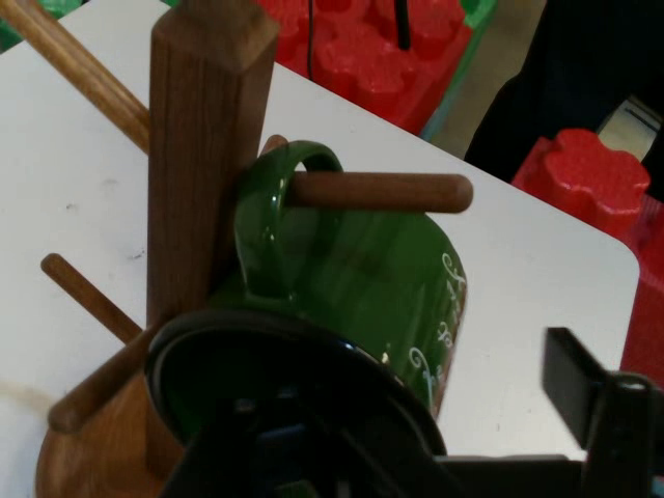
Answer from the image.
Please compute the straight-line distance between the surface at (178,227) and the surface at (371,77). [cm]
About 62.8 cm, straight-line.
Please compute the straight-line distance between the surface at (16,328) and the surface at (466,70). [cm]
About 93.0 cm, straight-line.
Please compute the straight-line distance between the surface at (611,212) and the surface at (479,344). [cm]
About 30.4 cm, straight-line.
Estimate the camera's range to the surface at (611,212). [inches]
Roughly 27.5 in.
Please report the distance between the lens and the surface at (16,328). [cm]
Its depth is about 42.0 cm.
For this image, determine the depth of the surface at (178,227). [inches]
Close to 7.4 in.
